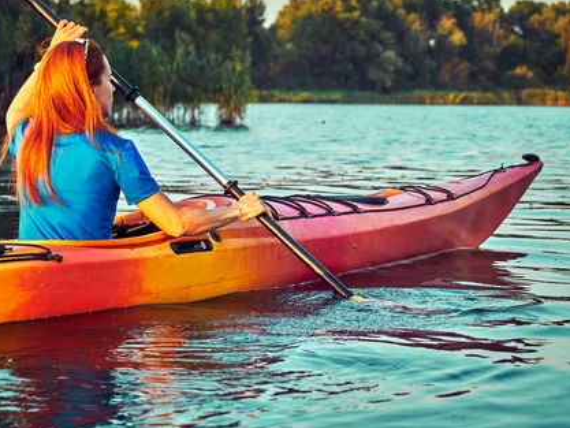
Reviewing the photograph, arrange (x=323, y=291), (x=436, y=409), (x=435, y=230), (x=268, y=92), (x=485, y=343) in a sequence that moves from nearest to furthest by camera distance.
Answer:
(x=436, y=409)
(x=485, y=343)
(x=323, y=291)
(x=435, y=230)
(x=268, y=92)

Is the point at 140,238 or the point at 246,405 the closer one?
the point at 246,405

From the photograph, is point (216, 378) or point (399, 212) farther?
point (399, 212)

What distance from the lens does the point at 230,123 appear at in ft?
83.3

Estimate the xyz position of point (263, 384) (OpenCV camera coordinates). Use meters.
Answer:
(-0.08, 0.61, 3.77)

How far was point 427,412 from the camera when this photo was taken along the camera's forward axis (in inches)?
136

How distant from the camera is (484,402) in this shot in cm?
356

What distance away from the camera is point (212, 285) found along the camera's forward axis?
17.9 feet

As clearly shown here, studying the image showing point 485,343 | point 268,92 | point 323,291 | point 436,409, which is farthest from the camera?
point 268,92

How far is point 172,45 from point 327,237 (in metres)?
54.4

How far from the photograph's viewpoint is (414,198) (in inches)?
269

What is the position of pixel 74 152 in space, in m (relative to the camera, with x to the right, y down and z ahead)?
(-0.87, -0.25, 4.43)

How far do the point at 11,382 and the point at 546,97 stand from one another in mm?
61455

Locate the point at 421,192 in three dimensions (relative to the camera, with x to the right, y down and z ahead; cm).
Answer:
(90, -14, 699)

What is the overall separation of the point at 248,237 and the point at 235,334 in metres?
1.11

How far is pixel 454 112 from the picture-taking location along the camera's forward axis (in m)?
46.2

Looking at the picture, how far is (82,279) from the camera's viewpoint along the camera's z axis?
4.87m

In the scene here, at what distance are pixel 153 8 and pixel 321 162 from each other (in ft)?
178

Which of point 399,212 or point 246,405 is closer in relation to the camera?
point 246,405

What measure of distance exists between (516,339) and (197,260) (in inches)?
66.7

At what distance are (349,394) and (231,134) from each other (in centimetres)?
1838

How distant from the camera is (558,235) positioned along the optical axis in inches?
307

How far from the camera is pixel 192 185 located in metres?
11.2
